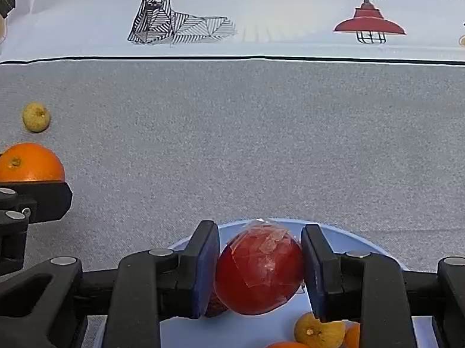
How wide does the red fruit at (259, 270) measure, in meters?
0.029
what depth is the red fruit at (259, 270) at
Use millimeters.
125
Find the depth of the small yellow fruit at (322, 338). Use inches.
8.8
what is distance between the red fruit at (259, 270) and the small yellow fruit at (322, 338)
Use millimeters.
129
